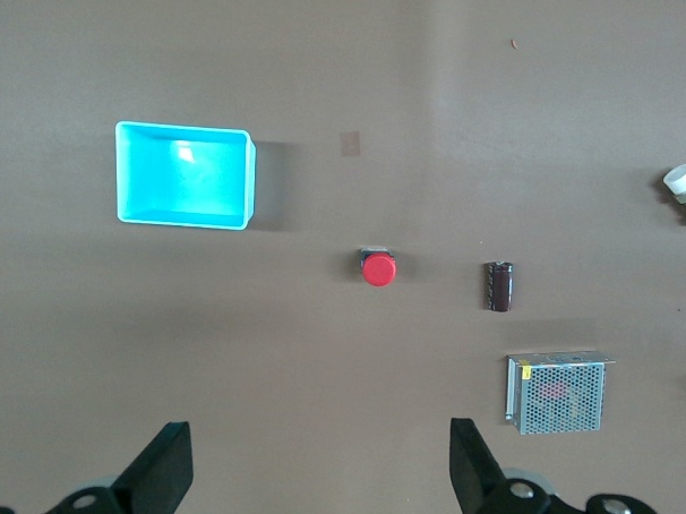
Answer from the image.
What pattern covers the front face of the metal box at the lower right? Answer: It is covered in a regular grid of small holes.
Checking: how far is the red button at (377, 267) from the spot at pixel (633, 383), in inches? Answer: 16.5
Which would the camera see as farther away: the spot at pixel (173, 453) or the spot at pixel (644, 353)? Answer: spot at pixel (644, 353)
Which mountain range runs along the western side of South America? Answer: The Andes run along the western side of South America.
Guess how far the red button at (377, 267) is from the lens. [inches] Answer: 19.6
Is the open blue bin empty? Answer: Yes, it's empty.
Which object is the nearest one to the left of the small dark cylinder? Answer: The red button
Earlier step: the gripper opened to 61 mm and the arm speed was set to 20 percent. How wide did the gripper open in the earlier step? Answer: 61 mm
what is distance between the spot at pixel (389, 9) and the spot at pixel (363, 452)
[inches] Answer: 22.9
